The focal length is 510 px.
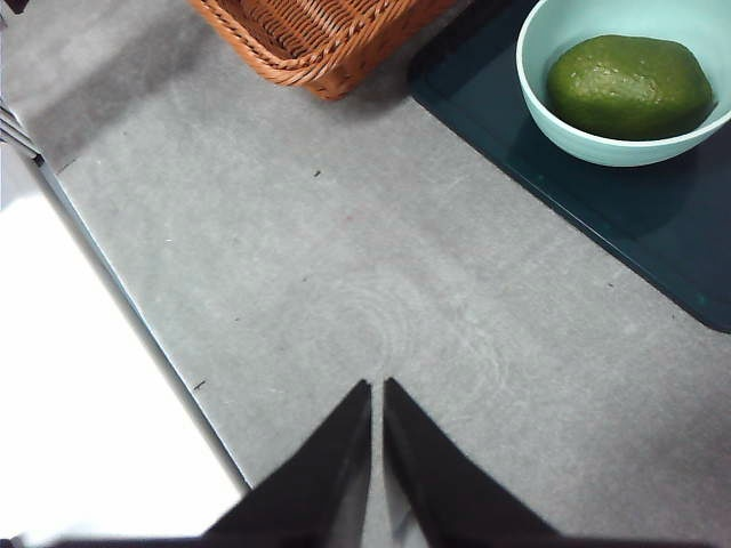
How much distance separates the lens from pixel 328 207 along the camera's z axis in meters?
0.341

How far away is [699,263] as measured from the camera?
10.87 inches

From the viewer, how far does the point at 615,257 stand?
0.954ft

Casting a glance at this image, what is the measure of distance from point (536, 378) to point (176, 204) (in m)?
0.268

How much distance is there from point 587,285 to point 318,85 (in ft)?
0.695

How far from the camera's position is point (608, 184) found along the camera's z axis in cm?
30.3

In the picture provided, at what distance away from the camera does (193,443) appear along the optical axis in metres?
0.307

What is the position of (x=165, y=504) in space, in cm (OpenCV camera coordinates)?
(-12.1, 13.4, 29.9)

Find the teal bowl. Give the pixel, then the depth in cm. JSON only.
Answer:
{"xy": [549, 80], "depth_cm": 29.5}

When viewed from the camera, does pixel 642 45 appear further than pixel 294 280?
No

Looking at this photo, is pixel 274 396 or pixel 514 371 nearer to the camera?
pixel 514 371

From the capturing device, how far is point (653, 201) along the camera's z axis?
293 mm

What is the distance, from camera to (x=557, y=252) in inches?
11.75

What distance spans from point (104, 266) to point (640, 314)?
348 millimetres

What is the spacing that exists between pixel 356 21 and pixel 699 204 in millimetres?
221

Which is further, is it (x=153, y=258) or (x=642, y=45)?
(x=153, y=258)

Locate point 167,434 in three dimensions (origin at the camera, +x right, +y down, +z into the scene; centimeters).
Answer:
(-12.5, 9.8, 31.3)

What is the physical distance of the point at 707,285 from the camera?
0.271 metres
